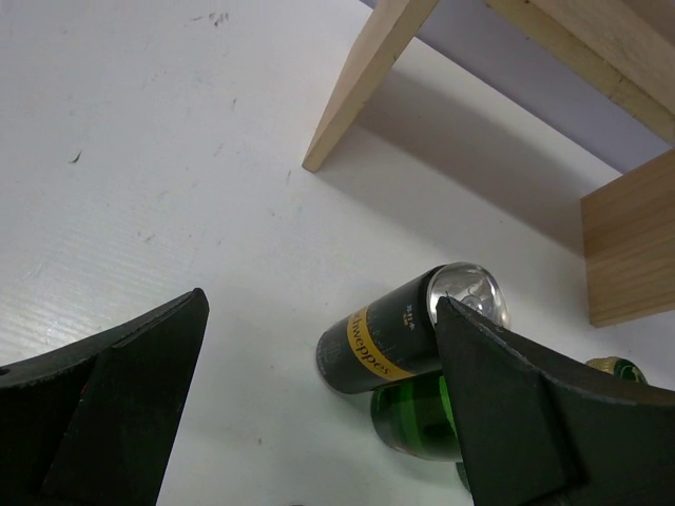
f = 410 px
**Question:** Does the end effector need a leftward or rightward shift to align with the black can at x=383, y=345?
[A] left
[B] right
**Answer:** [B] right

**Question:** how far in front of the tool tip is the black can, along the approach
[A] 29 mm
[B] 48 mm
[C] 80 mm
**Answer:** [A] 29 mm

